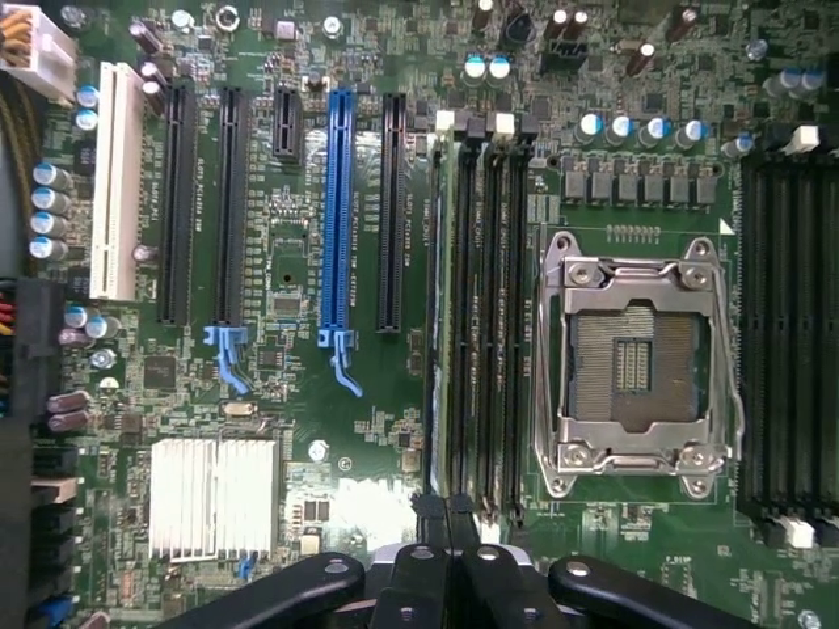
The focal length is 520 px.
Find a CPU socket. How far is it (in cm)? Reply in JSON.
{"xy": [636, 385], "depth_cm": 20.3}
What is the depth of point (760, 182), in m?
0.207
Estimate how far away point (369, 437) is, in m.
0.201
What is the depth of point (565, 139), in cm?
20.7
